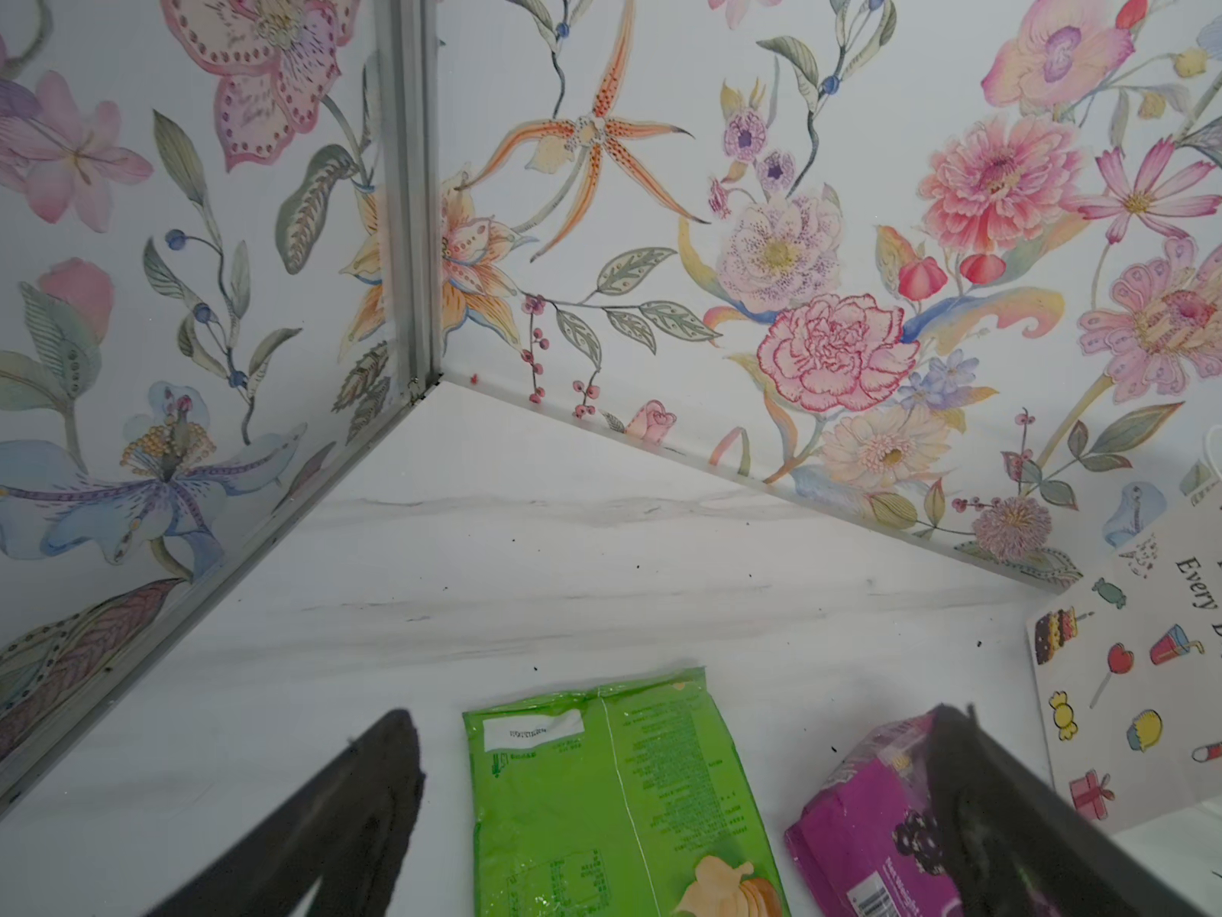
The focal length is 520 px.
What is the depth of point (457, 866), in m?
0.286
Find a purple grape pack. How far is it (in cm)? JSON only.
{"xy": [861, 842], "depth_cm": 29.1}
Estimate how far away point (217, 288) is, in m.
0.346
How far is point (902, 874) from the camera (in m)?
0.289
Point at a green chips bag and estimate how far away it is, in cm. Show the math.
Pixel: (612, 797)
Edges: (475, 808), (749, 792)
Span in the image = √((749 - 475)² + (808 - 792)²) = 274 px
Actual span ≈ 17.1 cm
Depth = focal length × actual span / span in the image = 520 × 17.1 / 274 = 32.5 cm
